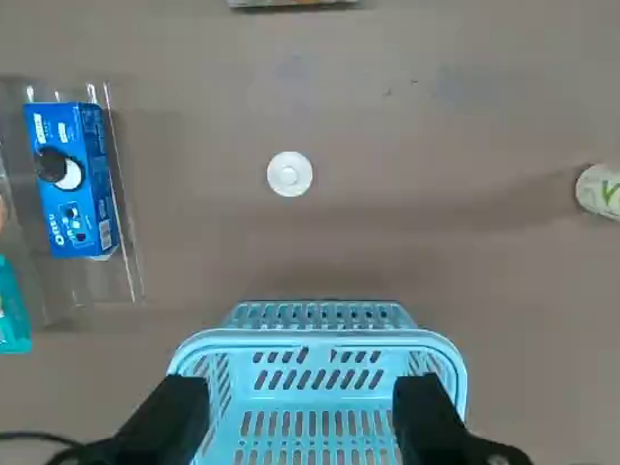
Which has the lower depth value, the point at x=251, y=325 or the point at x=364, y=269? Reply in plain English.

It's the point at x=251, y=325.

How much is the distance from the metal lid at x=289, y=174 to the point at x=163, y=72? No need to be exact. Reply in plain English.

Around 0.20m.

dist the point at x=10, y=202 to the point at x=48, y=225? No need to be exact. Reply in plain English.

Somewhere around 0.05m.

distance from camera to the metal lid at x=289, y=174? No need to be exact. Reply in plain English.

Depth: 0.57m.

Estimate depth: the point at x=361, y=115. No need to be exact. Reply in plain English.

The point at x=361, y=115 sits about 0.56m away.

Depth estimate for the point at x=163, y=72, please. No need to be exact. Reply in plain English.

I'd say 0.55m.

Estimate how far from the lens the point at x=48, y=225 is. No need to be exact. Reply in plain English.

0.52m, roughly.

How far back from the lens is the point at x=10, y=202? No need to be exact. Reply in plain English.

About 0.51m from the camera.

